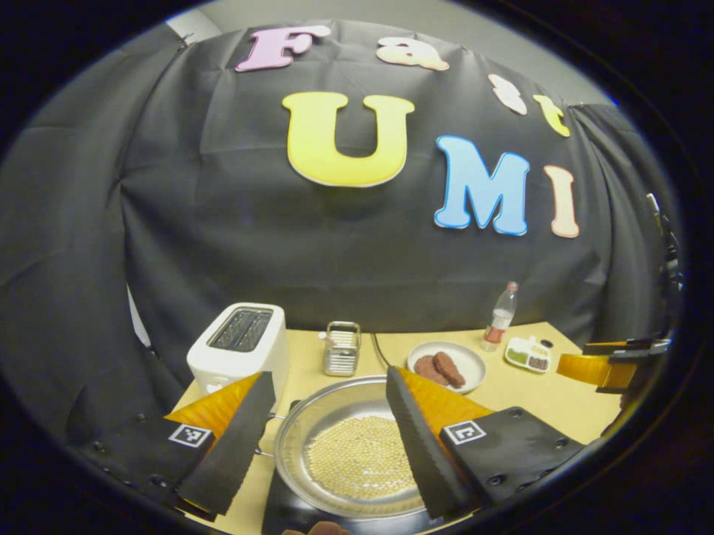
Query: What distance separates the surface at (x=364, y=261) from the camera?
A. 61 centimetres B. 253 centimetres C. 125 centimetres D. 512 centimetres
Result: A
Query: what depth is the surface at (x=332, y=214) at
A. 36 centimetres B. 57 centimetres
Result: B
Query: How far does the surface at (x=346, y=289) lie from the point of view of this shot?
A. 64 centimetres B. 35 centimetres
Result: A
Query: From where this photo was taken, how far away is the surface at (x=282, y=278)?
A. 126 centimetres B. 262 centimetres C. 61 centimetres D. 543 centimetres
Result: C
Query: Could you estimate how far the surface at (x=309, y=391) is from the camera?
A. 184 centimetres B. 69 centimetres C. 42 centimetres D. 113 centimetres
Result: C
Query: I'd like the distance from the camera to the surface at (x=399, y=305).
A. 106 centimetres B. 67 centimetres
Result: B
Query: Depth estimate for the surface at (x=373, y=278), please.
A. 63 centimetres B. 40 centimetres C. 25 centimetres
Result: A
